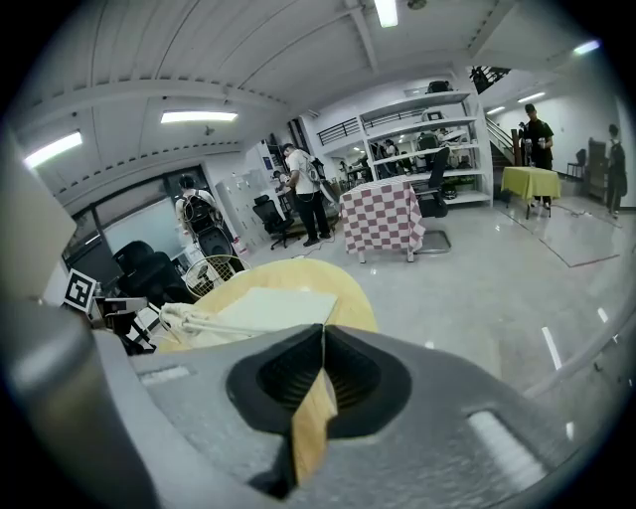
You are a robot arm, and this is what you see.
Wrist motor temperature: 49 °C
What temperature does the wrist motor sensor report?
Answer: 49 °C
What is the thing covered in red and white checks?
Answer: It is a table draped with a checked tablecloth.
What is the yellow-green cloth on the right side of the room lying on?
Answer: The yellow-green cloth is on a table.
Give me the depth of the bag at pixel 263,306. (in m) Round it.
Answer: 0.3 metres
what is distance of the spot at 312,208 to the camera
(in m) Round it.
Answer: 2.4 metres
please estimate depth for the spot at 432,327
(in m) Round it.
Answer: 0.8 metres
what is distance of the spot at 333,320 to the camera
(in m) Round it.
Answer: 0.2 metres
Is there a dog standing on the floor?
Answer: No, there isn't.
